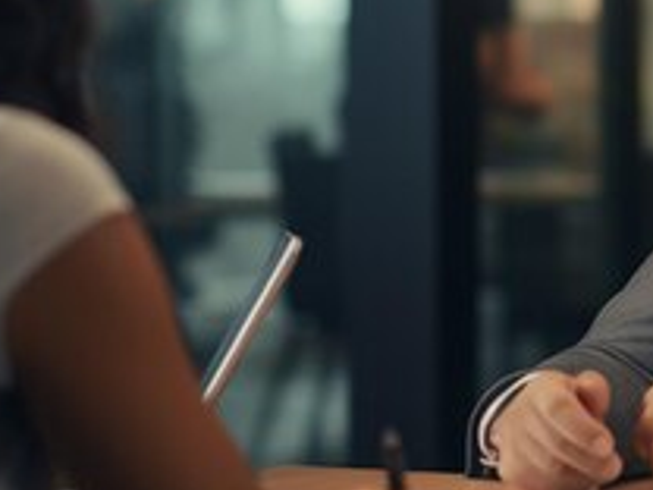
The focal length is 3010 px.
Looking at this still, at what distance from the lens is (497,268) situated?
6962 mm

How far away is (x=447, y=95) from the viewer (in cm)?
546

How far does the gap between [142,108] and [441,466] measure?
5.62ft

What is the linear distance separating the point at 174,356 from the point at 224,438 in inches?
3.3

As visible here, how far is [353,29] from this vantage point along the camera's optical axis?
553 centimetres

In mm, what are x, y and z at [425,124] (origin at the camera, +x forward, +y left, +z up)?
(5449, -179, 219)

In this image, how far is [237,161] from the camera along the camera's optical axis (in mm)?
6812

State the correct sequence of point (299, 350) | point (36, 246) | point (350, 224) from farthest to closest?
point (299, 350), point (350, 224), point (36, 246)

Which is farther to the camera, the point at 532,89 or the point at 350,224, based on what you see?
the point at 532,89

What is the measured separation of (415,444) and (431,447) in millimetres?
46

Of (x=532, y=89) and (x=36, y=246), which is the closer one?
(x=36, y=246)

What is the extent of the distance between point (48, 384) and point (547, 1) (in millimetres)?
5070

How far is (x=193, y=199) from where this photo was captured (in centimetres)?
685

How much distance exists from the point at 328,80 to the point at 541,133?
0.54 meters

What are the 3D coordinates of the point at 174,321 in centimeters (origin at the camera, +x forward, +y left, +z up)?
(184, 9, -5)

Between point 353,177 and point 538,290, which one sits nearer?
point 353,177

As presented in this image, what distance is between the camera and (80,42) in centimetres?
192

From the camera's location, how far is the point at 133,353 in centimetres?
181

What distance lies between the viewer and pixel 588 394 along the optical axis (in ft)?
9.27

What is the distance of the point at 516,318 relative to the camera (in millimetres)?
7026

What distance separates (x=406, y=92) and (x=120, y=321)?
3.69m

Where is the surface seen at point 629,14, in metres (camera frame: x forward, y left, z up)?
(6.80, -0.69, 0.52)

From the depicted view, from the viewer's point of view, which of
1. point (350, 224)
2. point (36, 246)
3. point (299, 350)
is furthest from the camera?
point (299, 350)
